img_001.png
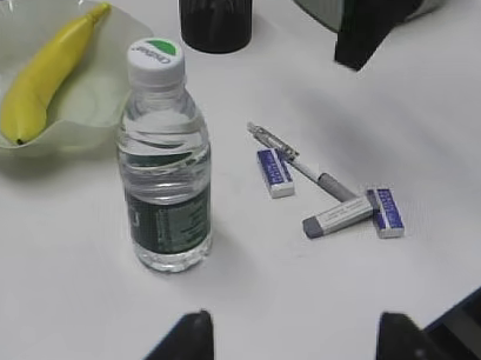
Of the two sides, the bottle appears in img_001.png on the left.
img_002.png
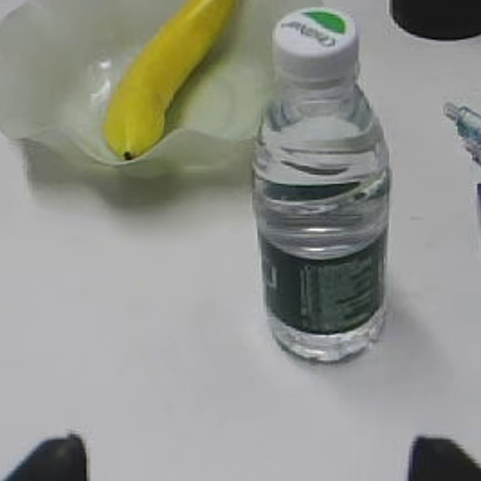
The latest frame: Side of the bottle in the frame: right.
